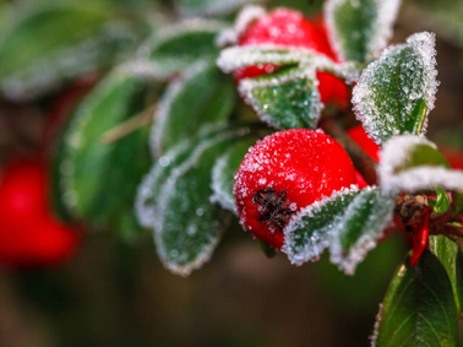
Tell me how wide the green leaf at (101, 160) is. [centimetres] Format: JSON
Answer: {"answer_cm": 1.0}
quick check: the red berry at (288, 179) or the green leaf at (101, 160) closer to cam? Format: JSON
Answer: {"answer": "red berry"}
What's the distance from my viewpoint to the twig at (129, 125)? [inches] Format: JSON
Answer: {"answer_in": 4.0}
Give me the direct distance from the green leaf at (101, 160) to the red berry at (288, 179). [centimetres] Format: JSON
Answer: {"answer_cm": 4.3}
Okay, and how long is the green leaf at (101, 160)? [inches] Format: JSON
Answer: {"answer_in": 0.7}
